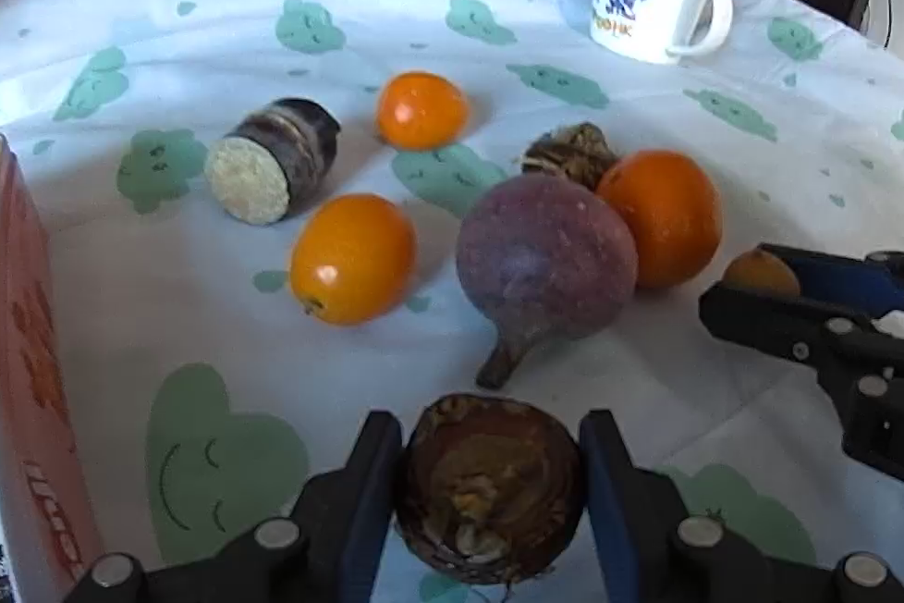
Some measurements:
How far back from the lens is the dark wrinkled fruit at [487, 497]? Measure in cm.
9.7
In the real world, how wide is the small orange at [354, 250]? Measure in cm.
3.4
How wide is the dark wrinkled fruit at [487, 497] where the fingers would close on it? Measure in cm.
3.6
